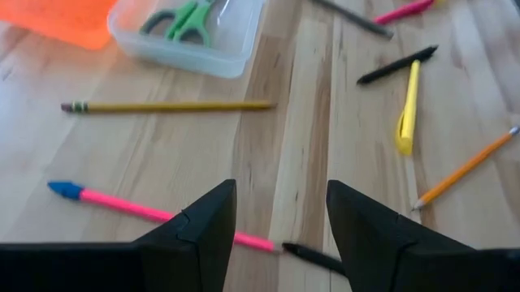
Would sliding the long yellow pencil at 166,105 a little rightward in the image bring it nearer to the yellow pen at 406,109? Yes.
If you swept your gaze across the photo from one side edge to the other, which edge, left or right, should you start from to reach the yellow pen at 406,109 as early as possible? Right.
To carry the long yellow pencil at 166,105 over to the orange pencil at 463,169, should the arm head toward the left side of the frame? No.
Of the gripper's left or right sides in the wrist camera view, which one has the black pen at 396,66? Right.
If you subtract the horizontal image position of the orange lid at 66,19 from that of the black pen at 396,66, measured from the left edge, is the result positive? Yes.
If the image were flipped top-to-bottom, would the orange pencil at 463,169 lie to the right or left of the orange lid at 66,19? Right.
